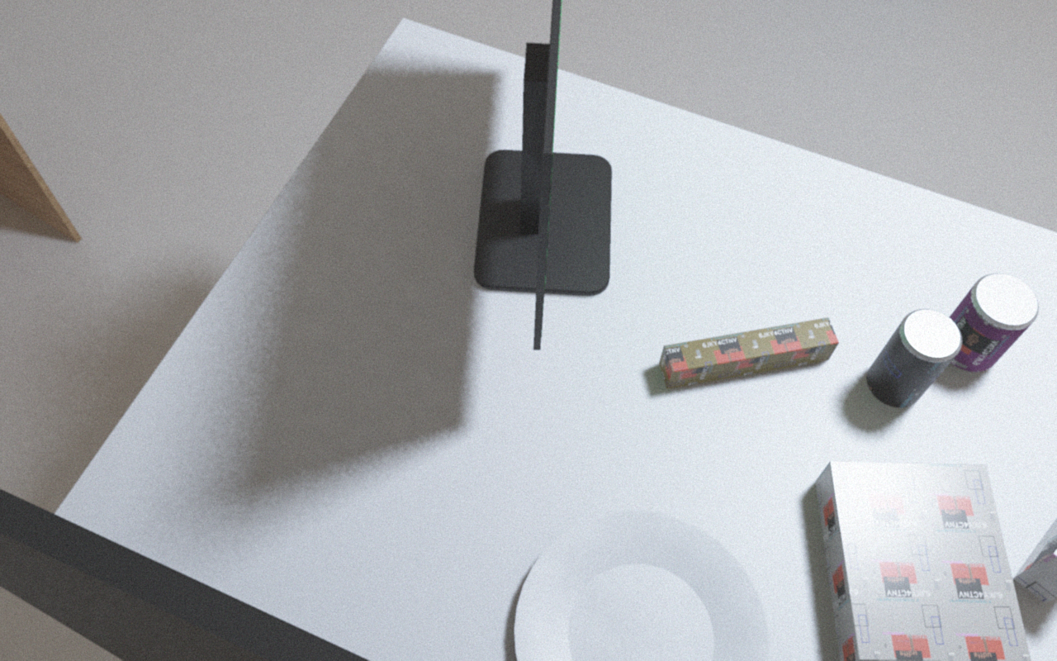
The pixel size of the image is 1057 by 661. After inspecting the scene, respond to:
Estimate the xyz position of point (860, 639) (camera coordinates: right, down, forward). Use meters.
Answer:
(0.323, 0.301, 0.954)

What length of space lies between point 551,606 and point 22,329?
5.242 feet

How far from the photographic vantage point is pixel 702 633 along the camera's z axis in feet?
3.308

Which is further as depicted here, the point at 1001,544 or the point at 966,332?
the point at 966,332

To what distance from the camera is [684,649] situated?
1.000 metres

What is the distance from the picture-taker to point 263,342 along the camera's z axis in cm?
117.2

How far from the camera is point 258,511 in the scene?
1.068m

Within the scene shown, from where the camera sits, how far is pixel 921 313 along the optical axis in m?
1.066

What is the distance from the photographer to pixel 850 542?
1.003 meters

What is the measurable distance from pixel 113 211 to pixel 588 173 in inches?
56.51

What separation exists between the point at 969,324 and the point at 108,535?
0.976 meters

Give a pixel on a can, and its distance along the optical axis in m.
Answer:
[913,358], 1.050 m

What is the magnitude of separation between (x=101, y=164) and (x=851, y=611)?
6.684ft

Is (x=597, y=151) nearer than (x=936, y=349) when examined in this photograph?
No

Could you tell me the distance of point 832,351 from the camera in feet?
3.786

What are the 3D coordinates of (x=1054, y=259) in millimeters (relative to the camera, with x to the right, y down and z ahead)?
(671, -90, 1253)

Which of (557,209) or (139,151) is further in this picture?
(139,151)

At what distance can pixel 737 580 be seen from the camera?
102.4 cm
